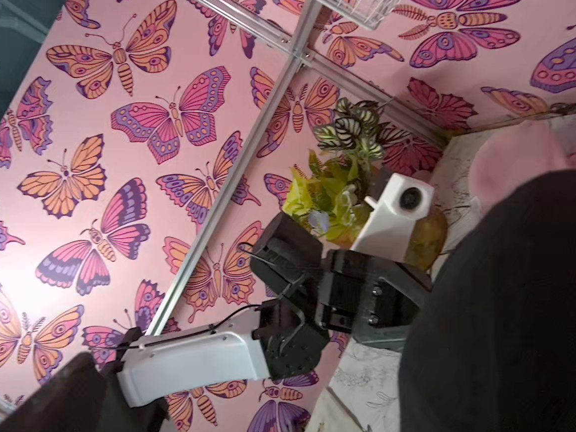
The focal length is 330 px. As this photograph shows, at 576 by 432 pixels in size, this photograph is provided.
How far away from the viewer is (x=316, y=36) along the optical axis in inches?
27.40

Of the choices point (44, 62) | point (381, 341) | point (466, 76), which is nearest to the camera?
point (381, 341)

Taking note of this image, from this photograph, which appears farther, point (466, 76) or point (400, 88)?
point (400, 88)

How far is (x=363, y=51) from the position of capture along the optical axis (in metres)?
0.667

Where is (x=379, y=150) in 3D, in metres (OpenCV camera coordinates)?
(0.143, -0.100, 0.546)

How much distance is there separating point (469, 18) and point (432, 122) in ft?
1.129

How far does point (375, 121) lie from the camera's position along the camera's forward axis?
22.29 inches

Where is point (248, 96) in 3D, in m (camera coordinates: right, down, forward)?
(-0.096, -0.267, 0.772)

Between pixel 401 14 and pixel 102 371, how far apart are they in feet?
2.041

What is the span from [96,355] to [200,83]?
64.8 centimetres

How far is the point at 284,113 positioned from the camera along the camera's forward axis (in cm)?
78.7

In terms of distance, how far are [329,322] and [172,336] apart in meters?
0.213

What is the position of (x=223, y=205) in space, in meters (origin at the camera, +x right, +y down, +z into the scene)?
(-0.152, -0.026, 0.766)

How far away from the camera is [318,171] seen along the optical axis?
2.262 feet

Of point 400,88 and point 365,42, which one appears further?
point 400,88

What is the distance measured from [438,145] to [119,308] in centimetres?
83.4

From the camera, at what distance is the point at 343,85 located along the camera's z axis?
2.549 ft

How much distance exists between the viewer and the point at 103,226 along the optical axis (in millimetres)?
758

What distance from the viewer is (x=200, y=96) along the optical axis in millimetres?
759

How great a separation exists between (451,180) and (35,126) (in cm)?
91.7

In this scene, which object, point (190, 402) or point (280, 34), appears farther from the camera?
point (190, 402)

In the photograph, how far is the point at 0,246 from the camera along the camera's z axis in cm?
73.1

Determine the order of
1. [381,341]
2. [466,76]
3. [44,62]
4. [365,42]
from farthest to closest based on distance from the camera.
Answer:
1. [44,62]
2. [365,42]
3. [466,76]
4. [381,341]
